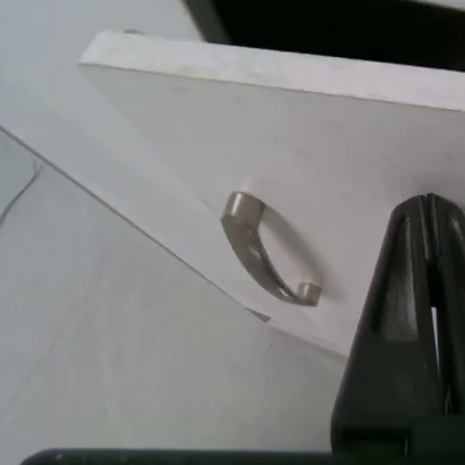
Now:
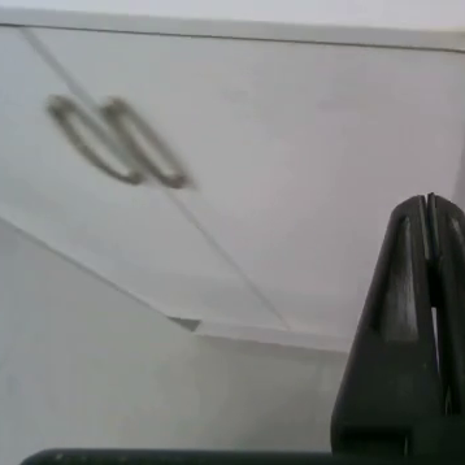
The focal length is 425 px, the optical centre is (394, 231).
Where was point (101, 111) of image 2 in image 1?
hidden
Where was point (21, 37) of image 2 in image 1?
out of view
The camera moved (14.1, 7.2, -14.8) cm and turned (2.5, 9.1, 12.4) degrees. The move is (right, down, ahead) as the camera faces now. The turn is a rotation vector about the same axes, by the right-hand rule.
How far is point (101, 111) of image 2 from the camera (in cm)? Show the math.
In image 1: hidden, so can't triangulate
Estimated depth ~ 31.0 cm
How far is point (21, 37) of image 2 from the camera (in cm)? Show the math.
In image 1: out of view, so can't triangulate
Estimated depth ~ 25.7 cm
